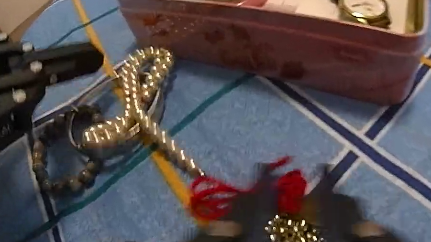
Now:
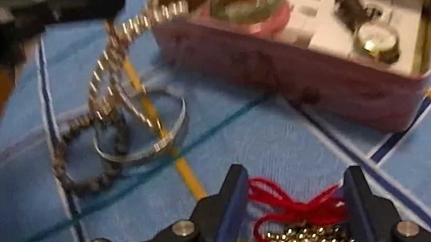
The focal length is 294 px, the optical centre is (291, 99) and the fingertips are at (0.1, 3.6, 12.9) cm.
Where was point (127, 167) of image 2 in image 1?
[107, 164]
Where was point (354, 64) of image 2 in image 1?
[342, 25]
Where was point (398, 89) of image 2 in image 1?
[390, 53]
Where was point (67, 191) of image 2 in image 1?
[44, 193]
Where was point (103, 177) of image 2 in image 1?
[84, 175]
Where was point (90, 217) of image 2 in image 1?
[67, 219]
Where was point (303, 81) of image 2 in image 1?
[286, 56]
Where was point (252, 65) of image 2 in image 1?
[230, 43]
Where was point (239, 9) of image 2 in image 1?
out of view
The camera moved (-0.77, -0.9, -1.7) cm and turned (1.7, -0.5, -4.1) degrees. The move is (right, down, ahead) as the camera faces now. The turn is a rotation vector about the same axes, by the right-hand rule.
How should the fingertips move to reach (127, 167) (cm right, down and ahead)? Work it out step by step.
Same point in image 1: (107, 164)
Lens distortion: too large to triangulate
Estimated depth ≈ 15.7 cm
Right of the camera ≈ -10.1 cm
Down from the camera ≈ 4.2 cm
Offset = (right, down, depth) - fingertips = (-10.1, 4.2, 15.7) - (0.1, 3.6, 12.9) = (-10.2, 0.6, 2.8) cm
Is that point where the fingertips would close? no
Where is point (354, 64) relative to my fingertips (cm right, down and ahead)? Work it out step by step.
Same point in image 1: (342, 25)
Lens distortion: small
Corrected for the turn = (342, 25) rotated by (-1.7, 0.5, 4.1) degrees = (349, 38)
Parallax in y = 38 - 64 = -26 px
Pixels from centre = 38 - 99 = -61 px
Depth = (focal length * move down - pixels from centre * move ahead) / parallax = (294 * (-0.9) - (-61) * (-1.7)) / (-26) = (-264.6 - 103.7) / (-26) = -368.3 / (-26) = 14.2 cm
Right of the camera = (x - centre x) * depth / focal length = (354 - 291) * 14.2 / 294 = 3.0 cm
Down from the camera = (y - centre y) * depth / focal length = (64 - 99) * 14.2 / 294 = -1.7 cm
Offset = (right, down, depth) - fingertips = (3.0, -1.7, 14.2) - (0.1, 3.6, 12.9) = (2.9, -5.3, 1.3) cm
Is that point where the fingertips would close? no
